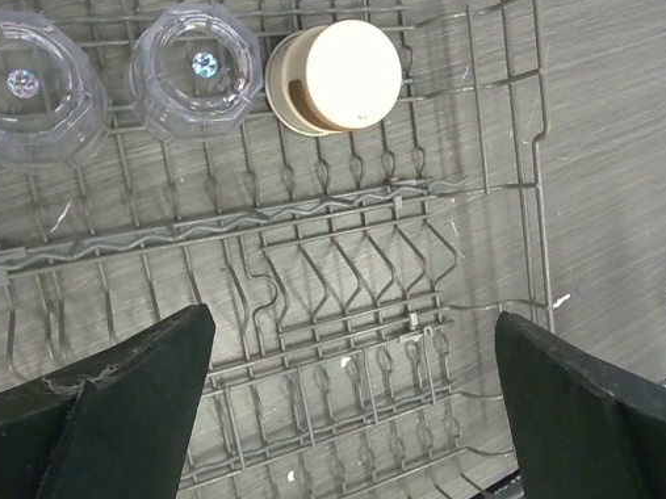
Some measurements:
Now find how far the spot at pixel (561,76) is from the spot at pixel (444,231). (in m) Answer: about 0.195 meters
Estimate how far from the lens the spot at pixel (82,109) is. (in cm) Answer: about 27.0 centimeters
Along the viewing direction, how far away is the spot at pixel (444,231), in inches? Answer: about 18.0 inches
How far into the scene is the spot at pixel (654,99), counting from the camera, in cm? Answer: about 52.9 centimeters
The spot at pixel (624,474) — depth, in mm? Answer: about 74 millimeters
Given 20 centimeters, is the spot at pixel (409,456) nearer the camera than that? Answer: no
